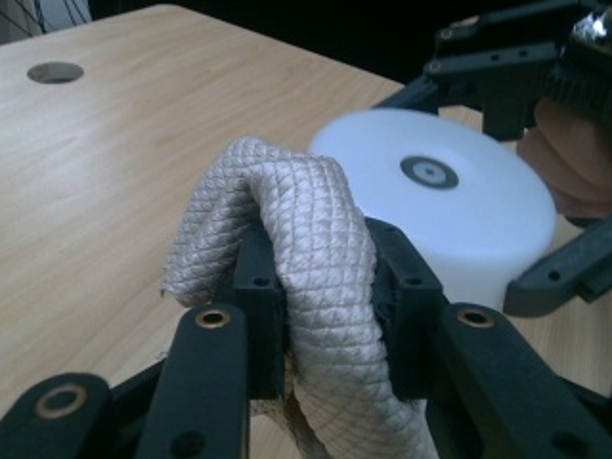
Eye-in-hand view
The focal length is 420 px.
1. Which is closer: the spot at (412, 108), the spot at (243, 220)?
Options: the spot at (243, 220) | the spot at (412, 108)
the spot at (243, 220)
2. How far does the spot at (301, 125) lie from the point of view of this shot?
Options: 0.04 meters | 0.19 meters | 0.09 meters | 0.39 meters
0.39 meters
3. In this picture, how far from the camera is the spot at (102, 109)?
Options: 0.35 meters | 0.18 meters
0.35 meters
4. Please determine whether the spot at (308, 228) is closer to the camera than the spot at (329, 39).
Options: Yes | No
Yes
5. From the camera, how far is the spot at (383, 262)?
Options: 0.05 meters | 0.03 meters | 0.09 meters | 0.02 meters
0.09 meters
